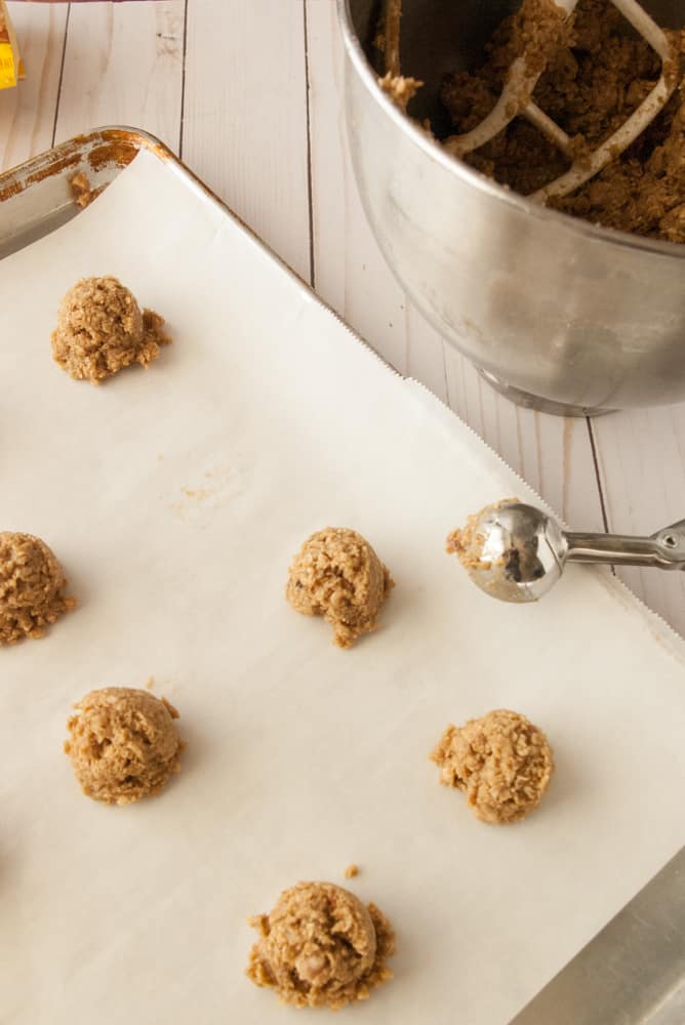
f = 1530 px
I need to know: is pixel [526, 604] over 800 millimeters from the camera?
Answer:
no
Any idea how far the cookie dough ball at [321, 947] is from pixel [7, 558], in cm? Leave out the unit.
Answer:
17.9
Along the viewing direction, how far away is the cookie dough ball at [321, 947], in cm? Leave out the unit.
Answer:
49.3
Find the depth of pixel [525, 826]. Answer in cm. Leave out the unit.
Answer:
52.6
